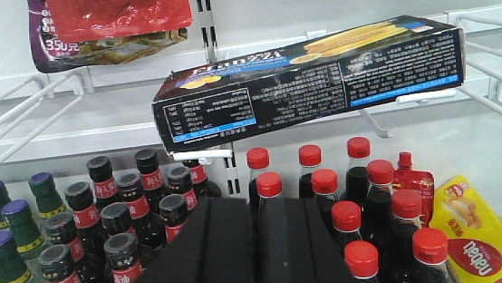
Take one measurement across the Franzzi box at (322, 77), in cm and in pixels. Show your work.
True size ~ 19.5 cm
Edge pixels: (154, 119), (463, 43)
Size in the image = sqrt((463 - 154)**2 + (119 - 43)**2) = 318 px
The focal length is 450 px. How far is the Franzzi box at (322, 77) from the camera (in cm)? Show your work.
Depth = focal length * true size / size in the image = 450 * 19.5 / 318 = 27.6 cm
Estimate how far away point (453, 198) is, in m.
0.71
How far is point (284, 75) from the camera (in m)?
0.27
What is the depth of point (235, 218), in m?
0.10
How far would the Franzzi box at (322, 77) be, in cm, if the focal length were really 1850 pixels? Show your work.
Depth = focal length * true size / size in the image = 1850 * 19.5 / 318 = 113.4 cm
